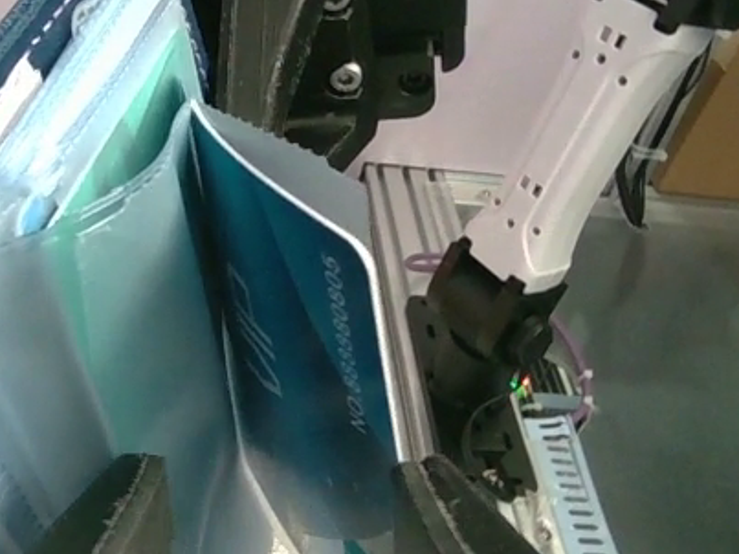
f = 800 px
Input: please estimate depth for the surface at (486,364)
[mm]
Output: 614
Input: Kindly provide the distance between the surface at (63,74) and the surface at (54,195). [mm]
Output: 15
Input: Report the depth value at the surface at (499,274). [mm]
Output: 558
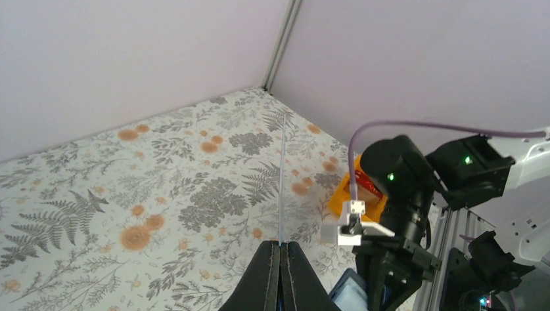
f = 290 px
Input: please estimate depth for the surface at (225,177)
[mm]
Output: 631
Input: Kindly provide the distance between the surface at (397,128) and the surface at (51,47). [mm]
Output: 840
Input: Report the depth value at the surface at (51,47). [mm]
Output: 444
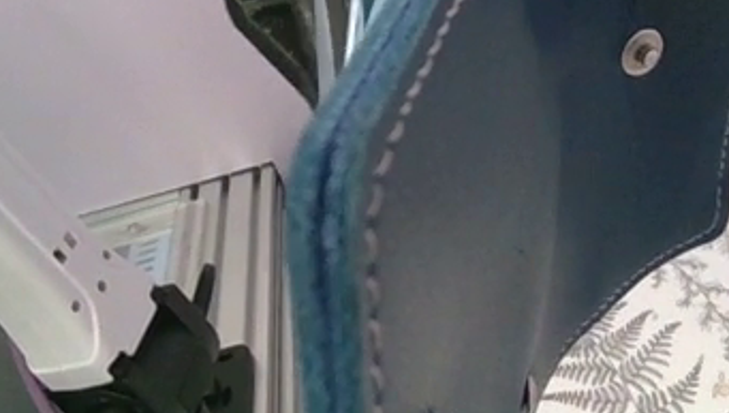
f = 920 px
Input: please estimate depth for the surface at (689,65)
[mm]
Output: 151
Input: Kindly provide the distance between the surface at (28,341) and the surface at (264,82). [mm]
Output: 360
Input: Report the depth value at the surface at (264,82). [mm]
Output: 776
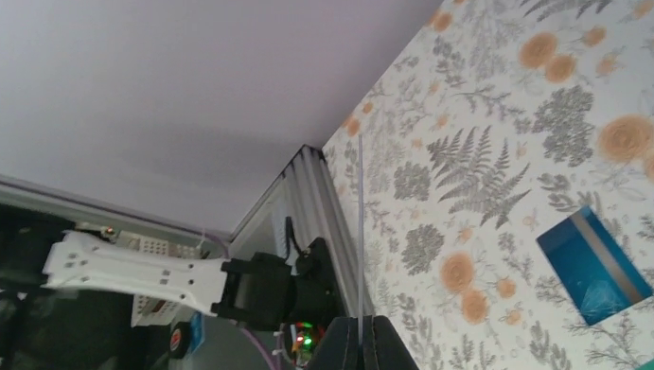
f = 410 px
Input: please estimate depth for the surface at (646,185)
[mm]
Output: 296
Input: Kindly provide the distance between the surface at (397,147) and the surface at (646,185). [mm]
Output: 303
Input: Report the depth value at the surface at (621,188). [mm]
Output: 310
